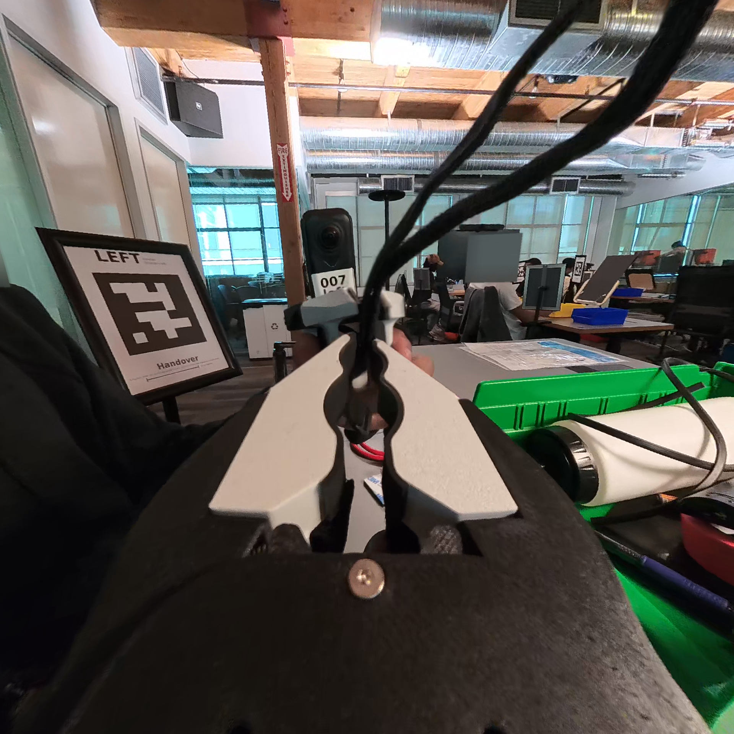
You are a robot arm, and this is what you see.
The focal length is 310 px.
depth of pixel (650, 379) ... 31.7 cm
pixel (315, 380)/the white cylinder near (641, 468) farther from lens ... the white cylinder near (641, 468)
farther one between pixel (216, 532) and the strap near (457, 159) ... the strap near (457, 159)
pixel (166, 98) z-depth ... 319.6 cm
direct distance the white cylinder near (641, 468)–the strap near (457, 159) ... 27.2 cm
viewer distance to pixel (250, 454) ... 7.6 cm
range offset pixel (615, 345) behind pixel (315, 341) ... 207.3 cm
